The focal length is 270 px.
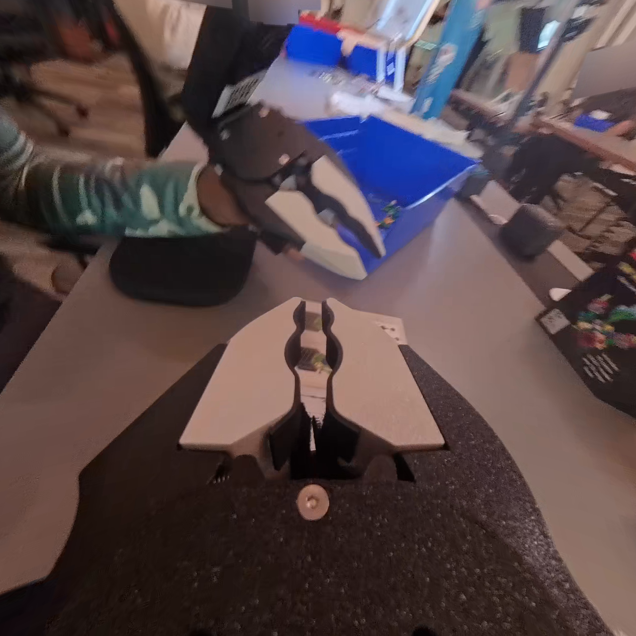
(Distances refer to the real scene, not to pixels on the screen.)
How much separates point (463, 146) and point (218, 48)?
0.844 meters

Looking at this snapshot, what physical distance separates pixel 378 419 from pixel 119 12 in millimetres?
1037

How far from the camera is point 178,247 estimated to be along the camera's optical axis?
27.9 centimetres

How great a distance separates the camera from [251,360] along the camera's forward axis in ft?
0.290

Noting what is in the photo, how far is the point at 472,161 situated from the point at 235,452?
516 millimetres

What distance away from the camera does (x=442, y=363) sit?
0.275m

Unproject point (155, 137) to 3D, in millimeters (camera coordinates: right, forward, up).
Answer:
(-560, 920, 623)

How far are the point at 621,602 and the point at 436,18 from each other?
4.144 meters

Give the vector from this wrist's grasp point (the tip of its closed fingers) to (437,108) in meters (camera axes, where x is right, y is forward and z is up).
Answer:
(0.304, 0.532, 0.523)

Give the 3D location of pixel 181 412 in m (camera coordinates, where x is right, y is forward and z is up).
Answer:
(-0.036, 0.071, -0.025)

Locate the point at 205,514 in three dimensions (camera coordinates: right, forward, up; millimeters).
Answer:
(-20, 48, -35)

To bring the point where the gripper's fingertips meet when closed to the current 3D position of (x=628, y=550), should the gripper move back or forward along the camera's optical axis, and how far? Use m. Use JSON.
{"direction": "forward", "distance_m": 0.053}

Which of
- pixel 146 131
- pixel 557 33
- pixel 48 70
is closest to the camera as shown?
pixel 557 33

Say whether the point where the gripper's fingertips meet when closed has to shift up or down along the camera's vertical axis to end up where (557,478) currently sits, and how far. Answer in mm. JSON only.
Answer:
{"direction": "down", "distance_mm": 141}

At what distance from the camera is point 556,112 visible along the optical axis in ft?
13.440

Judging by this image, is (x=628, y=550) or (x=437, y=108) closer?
(x=628, y=550)

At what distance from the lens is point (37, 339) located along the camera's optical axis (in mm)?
215

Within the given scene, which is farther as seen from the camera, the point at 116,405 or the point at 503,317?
the point at 503,317

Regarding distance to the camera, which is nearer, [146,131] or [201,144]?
[201,144]

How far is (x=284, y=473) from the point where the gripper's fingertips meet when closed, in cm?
12.2

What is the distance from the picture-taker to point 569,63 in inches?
158.22

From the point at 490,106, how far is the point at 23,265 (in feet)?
10.459

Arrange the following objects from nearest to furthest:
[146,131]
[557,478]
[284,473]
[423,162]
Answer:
[284,473]
[557,478]
[423,162]
[146,131]

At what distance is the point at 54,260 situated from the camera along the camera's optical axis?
1.147 m

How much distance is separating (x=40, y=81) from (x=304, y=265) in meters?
3.781

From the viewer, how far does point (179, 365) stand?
8.50 inches

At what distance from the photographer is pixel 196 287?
0.829 ft
